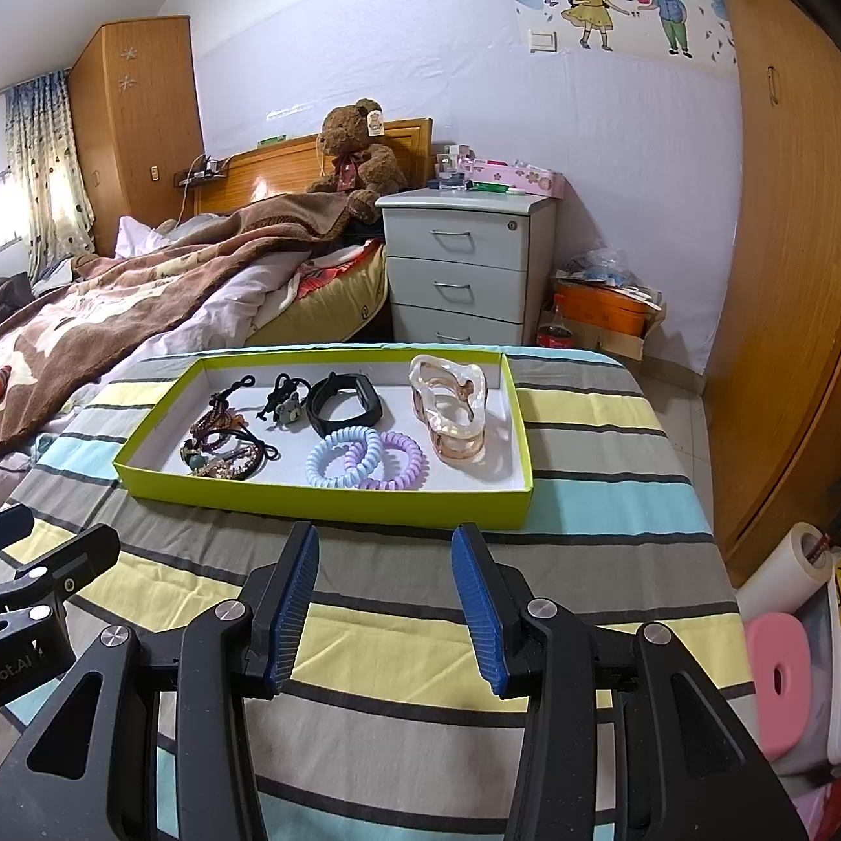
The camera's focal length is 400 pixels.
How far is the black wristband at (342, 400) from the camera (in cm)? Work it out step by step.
Physical size ≈ 5.4 cm
Edge pixels: (306, 409), (376, 393)
Size in the image = sqrt((376 - 306)^2 + (409 - 393)^2) = 72 px
Depth = focal length * physical size / size in the image = 400 * 5.4 / 72 = 30.0 cm
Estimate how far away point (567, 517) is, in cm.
21.6
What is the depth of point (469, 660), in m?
0.16
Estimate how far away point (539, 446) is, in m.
0.27
